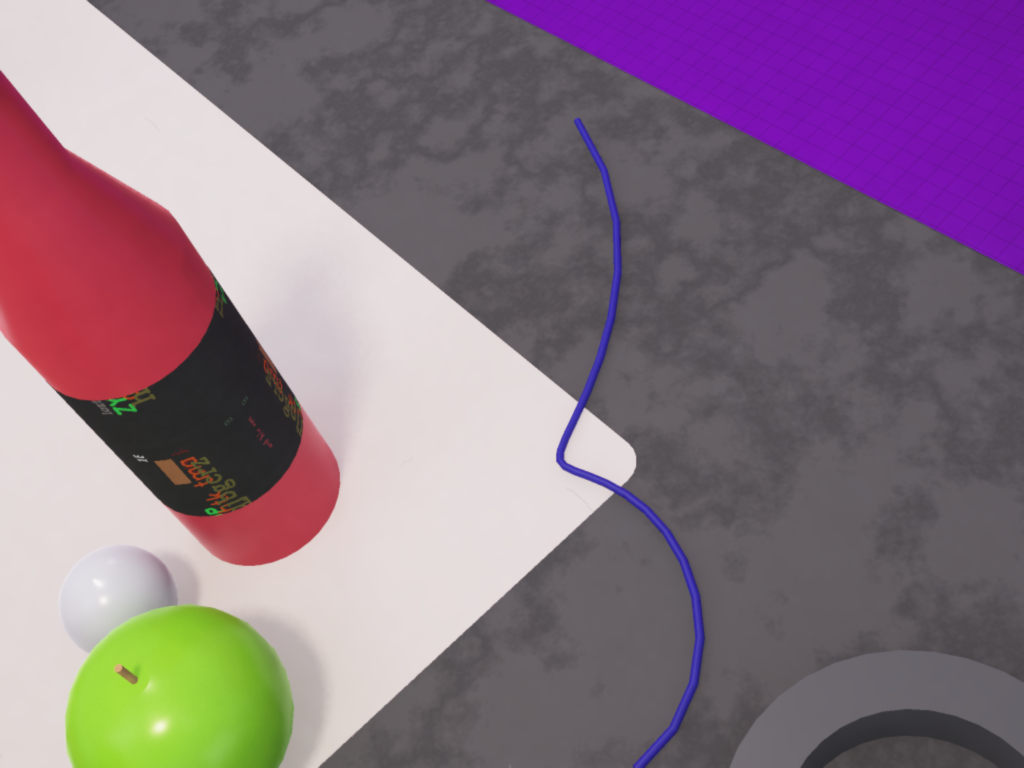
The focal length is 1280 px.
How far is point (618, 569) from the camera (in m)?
0.44
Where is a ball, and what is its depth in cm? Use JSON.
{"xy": [112, 592], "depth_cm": 43.4}
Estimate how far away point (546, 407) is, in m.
0.48
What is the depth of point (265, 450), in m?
0.43
